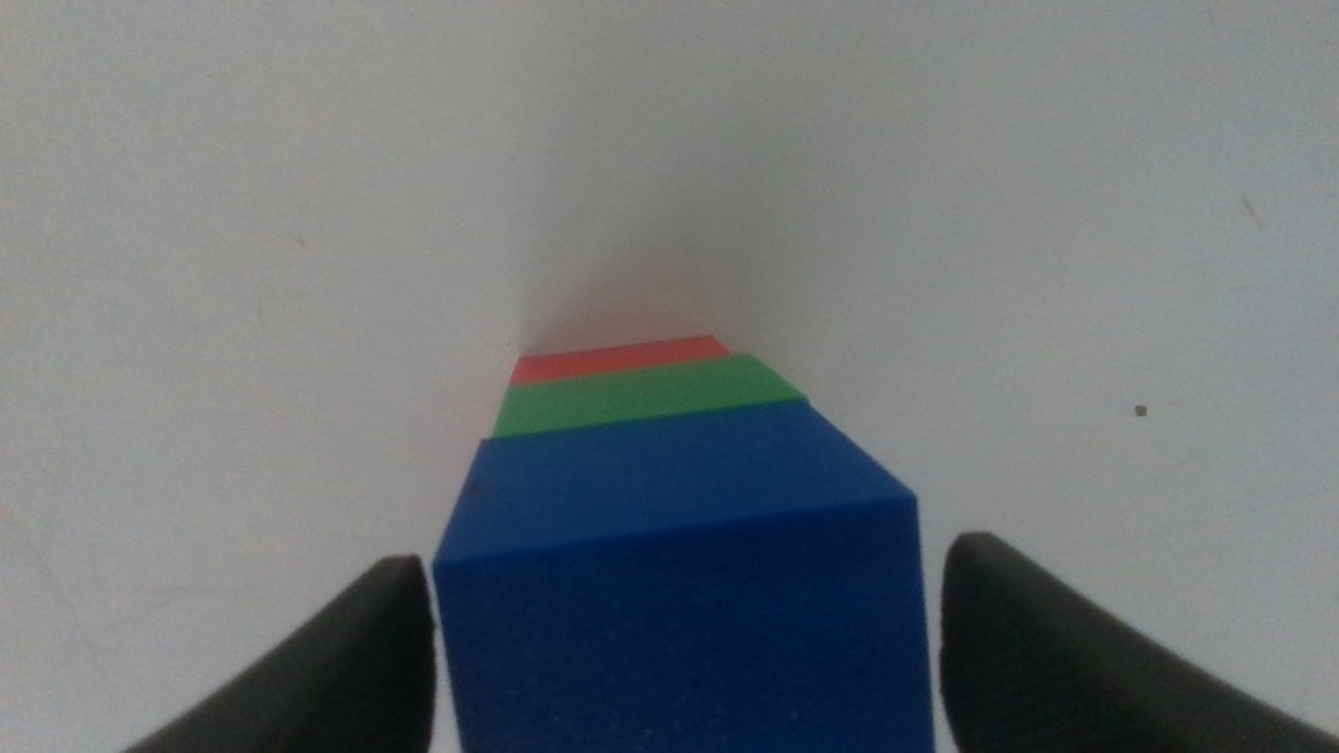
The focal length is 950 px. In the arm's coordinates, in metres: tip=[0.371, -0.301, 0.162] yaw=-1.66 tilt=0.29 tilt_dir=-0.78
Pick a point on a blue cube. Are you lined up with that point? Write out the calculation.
Blue cube: pixel (681, 586)
Spot straight below the gripper: (688, 601)
Error right in the image ≈ -0.001 m
Error up in the image ≈ 0.002 m
Image right, in the arm's axes = (cos(yaw), sin(yaw)) = (cos(-1.66), sin(-1.66)) = (-0.089, -0.996)
Image up, in the arm's axes = (-sin(yaw), cos(yaw)) = (0.996, -0.089)
Move = error right × image right + error up × image up = -0.001 × (-0.089, -0.996) + 0.002 × (0.996, -0.089) = (0.002, 0.001) m
New position = tip + move = (0.371, -0.301) + (0.002, 0.001) = (0.373, -0.300) m
Distance to move = √(0.002² + 0.001²) = 0.002 m
Lined up (within 0.02 m)? 0.002 < 0.02, so yes
